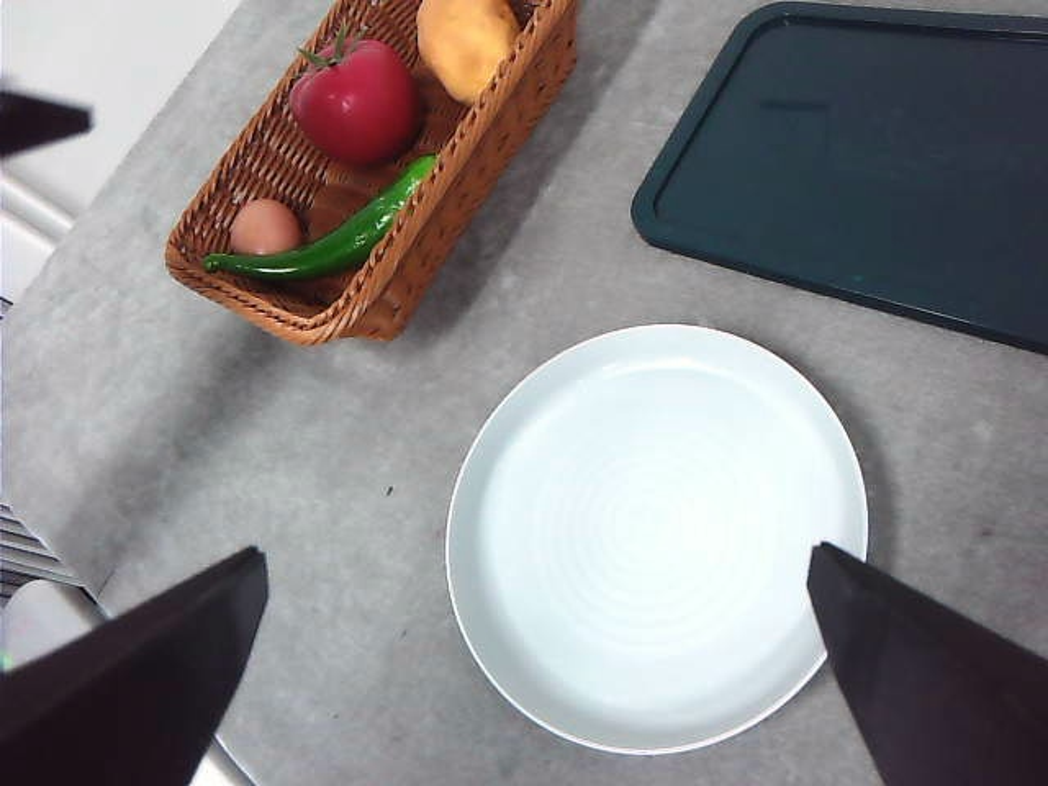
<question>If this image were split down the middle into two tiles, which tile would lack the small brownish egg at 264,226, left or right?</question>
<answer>right</answer>
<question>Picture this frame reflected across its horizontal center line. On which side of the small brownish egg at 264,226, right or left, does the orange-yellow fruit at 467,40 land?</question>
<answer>right</answer>
